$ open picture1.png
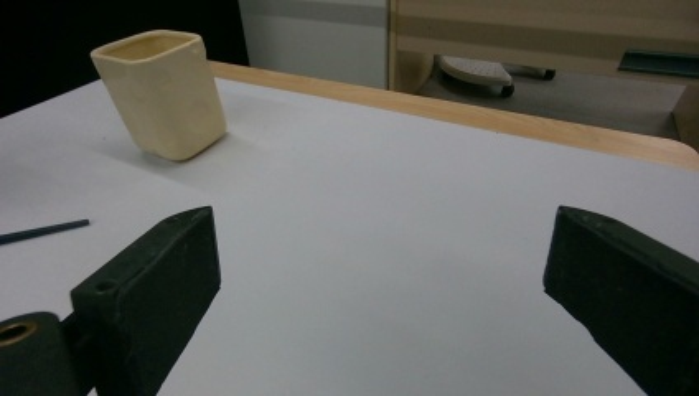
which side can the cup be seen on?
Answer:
Left.
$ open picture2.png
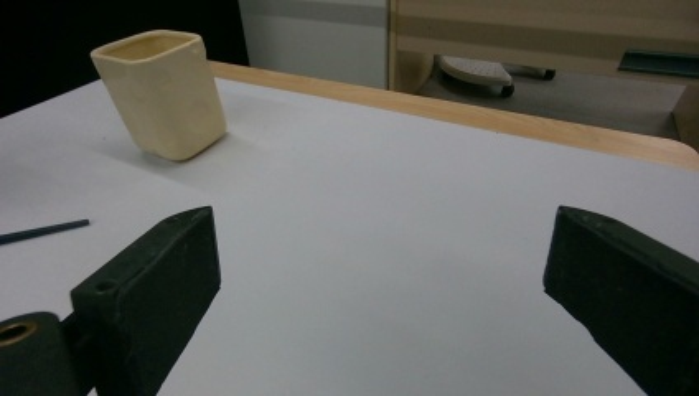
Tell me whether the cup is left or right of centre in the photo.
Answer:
Left.
